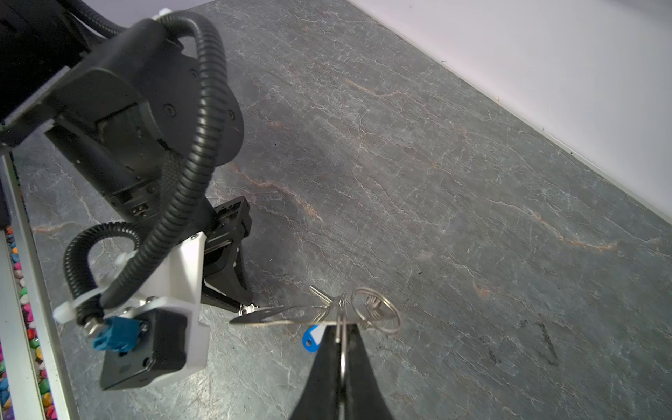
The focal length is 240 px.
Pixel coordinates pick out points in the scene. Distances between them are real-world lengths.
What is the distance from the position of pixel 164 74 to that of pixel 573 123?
57.3cm

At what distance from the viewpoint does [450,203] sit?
348 millimetres

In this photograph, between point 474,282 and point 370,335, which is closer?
point 370,335

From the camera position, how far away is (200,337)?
0.153m

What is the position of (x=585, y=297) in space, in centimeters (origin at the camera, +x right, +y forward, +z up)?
(30.9, 29.7, -11.3)

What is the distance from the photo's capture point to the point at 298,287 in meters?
0.285

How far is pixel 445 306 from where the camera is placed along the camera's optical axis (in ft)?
0.931

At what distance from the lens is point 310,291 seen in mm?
284

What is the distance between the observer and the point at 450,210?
34.3 cm

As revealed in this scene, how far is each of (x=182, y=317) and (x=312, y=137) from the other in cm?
30.3

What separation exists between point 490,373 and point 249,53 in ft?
2.046

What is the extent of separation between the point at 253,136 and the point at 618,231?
0.565 metres

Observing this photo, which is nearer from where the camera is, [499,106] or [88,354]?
[88,354]

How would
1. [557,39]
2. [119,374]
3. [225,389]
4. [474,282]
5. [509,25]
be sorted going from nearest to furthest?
[119,374] < [225,389] < [474,282] < [557,39] < [509,25]

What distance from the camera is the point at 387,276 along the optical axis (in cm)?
29.6

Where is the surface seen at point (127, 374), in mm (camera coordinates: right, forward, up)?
(-111, 124, -85)

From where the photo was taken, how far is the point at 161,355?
4.98 inches
